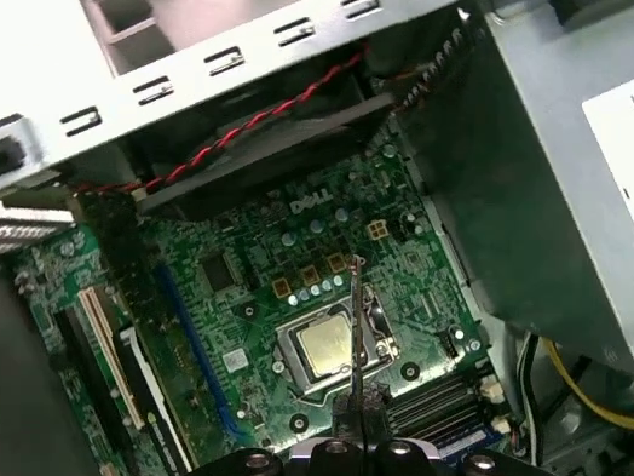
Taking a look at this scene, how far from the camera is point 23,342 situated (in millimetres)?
279

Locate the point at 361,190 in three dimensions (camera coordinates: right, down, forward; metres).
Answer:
(0.028, -0.029, 0.298)

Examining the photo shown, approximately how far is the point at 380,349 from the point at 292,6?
213mm

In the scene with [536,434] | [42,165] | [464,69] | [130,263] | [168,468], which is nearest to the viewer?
[42,165]

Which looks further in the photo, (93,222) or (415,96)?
(415,96)

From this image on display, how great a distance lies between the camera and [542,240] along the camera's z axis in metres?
0.186

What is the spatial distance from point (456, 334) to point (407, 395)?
0.048m

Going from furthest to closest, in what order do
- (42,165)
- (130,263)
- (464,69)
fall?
(130,263)
(464,69)
(42,165)

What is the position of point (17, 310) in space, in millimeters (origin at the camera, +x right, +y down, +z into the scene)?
(-176, 43, 285)

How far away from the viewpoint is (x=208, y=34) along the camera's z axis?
303mm

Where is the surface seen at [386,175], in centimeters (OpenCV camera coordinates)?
(4.3, -3.9, 29.7)

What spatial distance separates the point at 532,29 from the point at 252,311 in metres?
0.211

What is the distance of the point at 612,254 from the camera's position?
0.516ft

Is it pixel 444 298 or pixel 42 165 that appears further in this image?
pixel 444 298

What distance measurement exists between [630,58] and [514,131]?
0.044 m

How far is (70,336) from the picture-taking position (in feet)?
0.929

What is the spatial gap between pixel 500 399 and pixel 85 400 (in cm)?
24.9

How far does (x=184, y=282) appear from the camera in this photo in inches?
11.58

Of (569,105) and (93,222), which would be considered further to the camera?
(93,222)

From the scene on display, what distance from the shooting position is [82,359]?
0.287 m

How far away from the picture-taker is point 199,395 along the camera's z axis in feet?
0.855

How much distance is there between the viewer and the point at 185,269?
0.964 ft

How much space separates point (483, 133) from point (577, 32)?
0.050 meters
